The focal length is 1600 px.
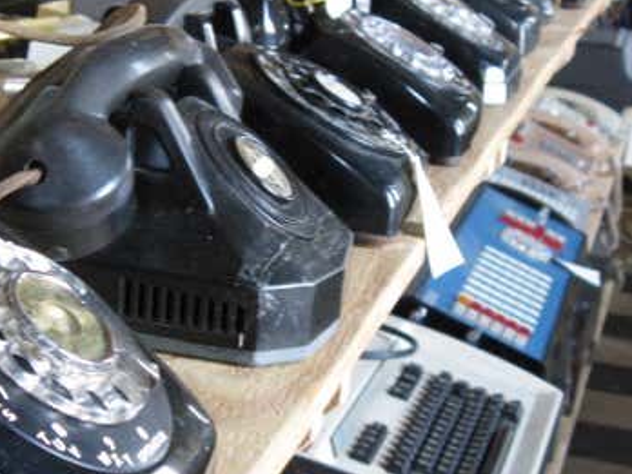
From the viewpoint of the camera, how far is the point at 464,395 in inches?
86.8

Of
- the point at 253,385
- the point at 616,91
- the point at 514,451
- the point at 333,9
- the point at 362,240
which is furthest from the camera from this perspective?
the point at 616,91

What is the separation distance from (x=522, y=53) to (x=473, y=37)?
0.27m

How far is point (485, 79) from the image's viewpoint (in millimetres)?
1861

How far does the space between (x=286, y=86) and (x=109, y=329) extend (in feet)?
1.77

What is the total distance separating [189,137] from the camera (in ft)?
3.53

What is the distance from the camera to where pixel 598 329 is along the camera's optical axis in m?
3.80

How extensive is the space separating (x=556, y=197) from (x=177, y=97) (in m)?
1.98

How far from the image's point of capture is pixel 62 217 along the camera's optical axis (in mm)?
989

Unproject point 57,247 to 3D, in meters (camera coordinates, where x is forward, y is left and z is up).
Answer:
(1.00, 0.16, -0.01)

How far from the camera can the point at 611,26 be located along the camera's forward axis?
5.51 metres

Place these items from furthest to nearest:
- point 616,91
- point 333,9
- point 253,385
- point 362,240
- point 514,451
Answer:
point 616,91 → point 514,451 → point 333,9 → point 362,240 → point 253,385

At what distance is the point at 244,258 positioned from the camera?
3.47 feet

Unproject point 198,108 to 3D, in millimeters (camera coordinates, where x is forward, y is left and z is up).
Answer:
(1123, 82, 91)

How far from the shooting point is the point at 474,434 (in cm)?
207

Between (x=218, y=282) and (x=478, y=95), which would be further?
(x=478, y=95)

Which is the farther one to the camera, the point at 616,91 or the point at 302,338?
the point at 616,91

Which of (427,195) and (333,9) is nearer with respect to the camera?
(427,195)

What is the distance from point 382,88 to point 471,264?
1009 mm

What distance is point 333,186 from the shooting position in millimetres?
1338

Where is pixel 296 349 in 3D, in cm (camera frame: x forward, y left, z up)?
(109, 1, -8)

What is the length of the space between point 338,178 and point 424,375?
3.07ft

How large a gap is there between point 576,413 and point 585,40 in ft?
4.18
